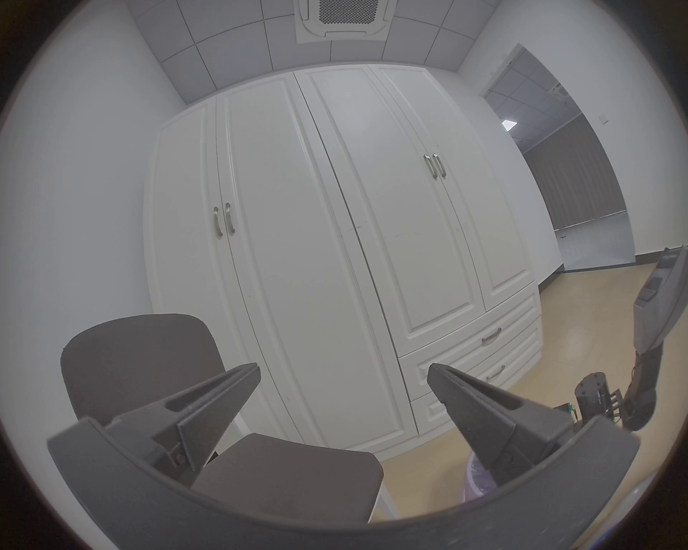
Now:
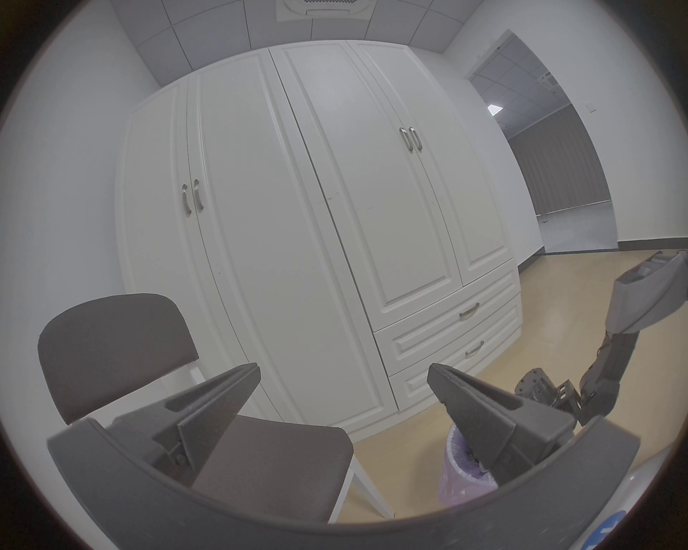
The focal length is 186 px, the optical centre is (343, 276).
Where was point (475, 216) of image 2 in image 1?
[498, 241]
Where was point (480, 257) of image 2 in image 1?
[503, 282]
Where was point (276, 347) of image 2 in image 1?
[303, 370]
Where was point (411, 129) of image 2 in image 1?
[434, 155]
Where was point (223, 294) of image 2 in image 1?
[253, 317]
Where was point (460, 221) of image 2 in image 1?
[483, 246]
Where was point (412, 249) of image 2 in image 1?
[437, 276]
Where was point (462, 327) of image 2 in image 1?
[484, 352]
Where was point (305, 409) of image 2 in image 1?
[327, 430]
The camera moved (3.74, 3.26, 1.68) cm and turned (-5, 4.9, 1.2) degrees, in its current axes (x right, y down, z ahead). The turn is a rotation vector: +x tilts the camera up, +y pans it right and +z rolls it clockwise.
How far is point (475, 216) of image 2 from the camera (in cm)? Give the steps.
Same point in image 1: (498, 241)
Lens distortion: too large to triangulate
Estimated depth: about 65.0 cm
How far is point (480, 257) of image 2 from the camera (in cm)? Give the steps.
Same point in image 1: (503, 282)
Lens distortion: too large to triangulate
Estimated depth: about 65.7 cm
